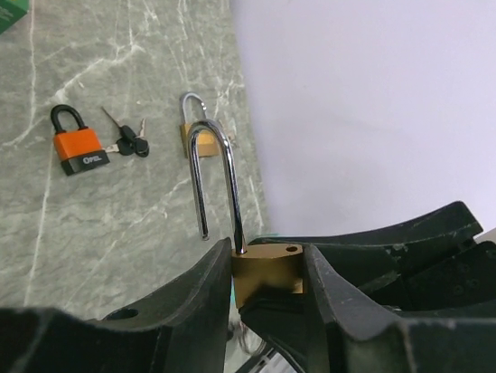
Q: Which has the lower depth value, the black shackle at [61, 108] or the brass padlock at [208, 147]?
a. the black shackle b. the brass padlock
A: a.
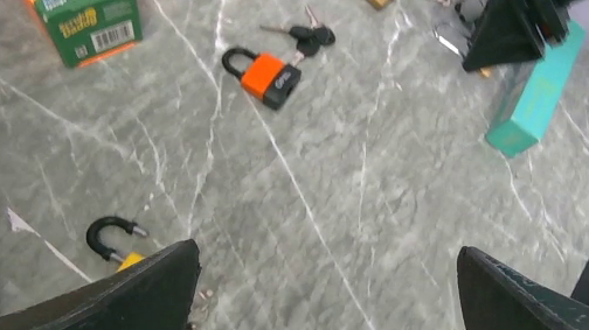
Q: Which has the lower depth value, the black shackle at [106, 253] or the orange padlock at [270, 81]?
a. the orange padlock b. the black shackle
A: b.
